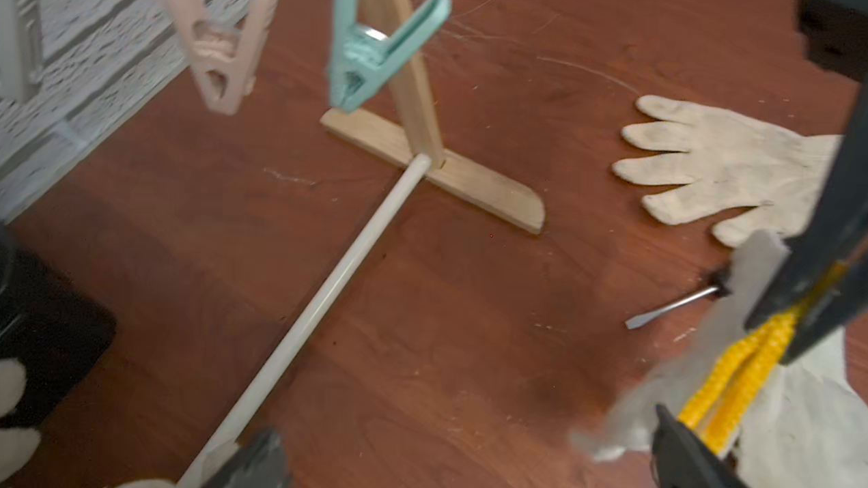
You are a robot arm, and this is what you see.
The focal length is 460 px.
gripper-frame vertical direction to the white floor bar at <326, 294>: down
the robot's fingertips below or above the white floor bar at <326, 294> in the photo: below
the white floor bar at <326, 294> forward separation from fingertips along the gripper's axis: 0.210 m
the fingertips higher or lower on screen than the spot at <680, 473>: higher
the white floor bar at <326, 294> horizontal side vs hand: left
